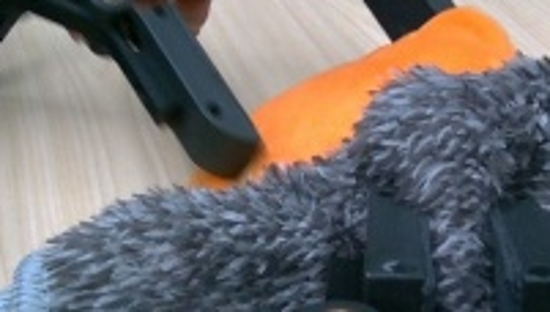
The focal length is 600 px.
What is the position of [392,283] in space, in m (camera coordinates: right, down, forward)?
(0.014, 0.015, 0.068)

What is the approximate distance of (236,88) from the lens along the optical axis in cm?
33.8

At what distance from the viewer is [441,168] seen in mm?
80

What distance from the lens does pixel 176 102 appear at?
0.135 meters

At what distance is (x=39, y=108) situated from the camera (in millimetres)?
339

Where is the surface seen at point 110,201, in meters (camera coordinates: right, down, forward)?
(-0.071, 0.020, 0.281)

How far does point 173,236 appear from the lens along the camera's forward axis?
0.085m

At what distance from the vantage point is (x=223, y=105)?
13.8cm

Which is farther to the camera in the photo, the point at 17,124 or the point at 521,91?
the point at 17,124

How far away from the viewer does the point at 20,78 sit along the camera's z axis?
361 mm

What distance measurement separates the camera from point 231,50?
0.367 m

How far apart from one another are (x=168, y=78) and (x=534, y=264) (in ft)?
0.299

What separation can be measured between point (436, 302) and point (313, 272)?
1.9cm

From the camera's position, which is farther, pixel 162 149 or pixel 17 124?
pixel 17 124

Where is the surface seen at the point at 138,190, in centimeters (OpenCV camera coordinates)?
(-6.0, 1.6, 28.4)

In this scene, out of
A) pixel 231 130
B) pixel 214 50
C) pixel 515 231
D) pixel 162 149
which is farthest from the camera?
pixel 214 50

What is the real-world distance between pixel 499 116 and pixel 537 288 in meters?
0.027

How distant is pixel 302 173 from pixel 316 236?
1.1 centimetres

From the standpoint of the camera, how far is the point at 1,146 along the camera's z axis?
1.039 feet

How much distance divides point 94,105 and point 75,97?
0.014m

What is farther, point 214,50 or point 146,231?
point 214,50

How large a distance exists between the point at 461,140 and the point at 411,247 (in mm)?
18

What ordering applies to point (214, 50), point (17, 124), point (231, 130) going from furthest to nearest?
1. point (214, 50)
2. point (17, 124)
3. point (231, 130)
